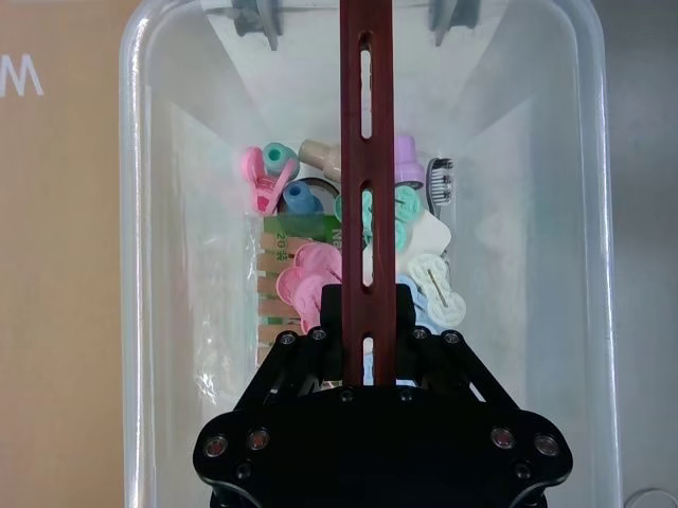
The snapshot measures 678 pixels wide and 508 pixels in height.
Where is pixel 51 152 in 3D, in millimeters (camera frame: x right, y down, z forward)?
(-275, -98, 396)

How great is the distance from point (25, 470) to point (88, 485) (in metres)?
0.07

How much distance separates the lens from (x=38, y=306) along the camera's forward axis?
0.41m

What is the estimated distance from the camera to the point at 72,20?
1.253 feet

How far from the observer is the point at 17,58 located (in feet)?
1.26

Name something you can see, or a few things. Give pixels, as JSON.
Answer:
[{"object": "bar", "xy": [366, 159]}]

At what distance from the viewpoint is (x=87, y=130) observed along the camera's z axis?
39.4cm

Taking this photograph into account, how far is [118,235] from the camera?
0.41m

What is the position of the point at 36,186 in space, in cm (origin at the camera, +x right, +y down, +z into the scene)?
(-29.2, -6.6, 40.0)

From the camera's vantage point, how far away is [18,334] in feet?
1.37

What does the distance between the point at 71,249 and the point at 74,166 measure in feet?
0.27

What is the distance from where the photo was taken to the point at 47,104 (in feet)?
1.28

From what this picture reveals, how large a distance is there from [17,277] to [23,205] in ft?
0.24

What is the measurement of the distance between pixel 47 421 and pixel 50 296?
133 mm

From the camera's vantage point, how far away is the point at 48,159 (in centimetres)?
39.7
